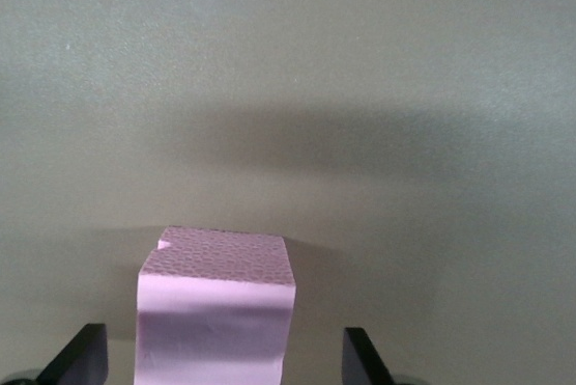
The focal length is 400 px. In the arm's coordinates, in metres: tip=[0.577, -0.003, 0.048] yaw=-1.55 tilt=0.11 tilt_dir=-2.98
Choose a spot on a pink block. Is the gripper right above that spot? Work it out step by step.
Pink block: at (217, 291)
Spot straight below the gripper: (225, 348)
Gap right in the image ≈ -0.002 m
Gap up in the image ≈ 0.029 m
Image right, in the arm's axes = (cos(yaw), sin(yaw)) = (cos(-1.55), sin(-1.55)) = (0.021, -1.000)
Image up, in the arm's axes = (-sin(yaw), cos(yaw)) = (1.000, 0.021)
Move = gap right × image right + gap up × image up = -0.002 × (0.021, -1.000) + 0.029 × (1.000, 0.021) = (0.029, 0.003) m
New position = tip + move = (0.577, -0.003) + (0.029, 0.003) = (0.606, 0.000) m
Distance to move = √(0.029² + 0.003²) = 0.029 m
Lined up (within 0.02 m)? 0.029 ≥ 0.02, so no
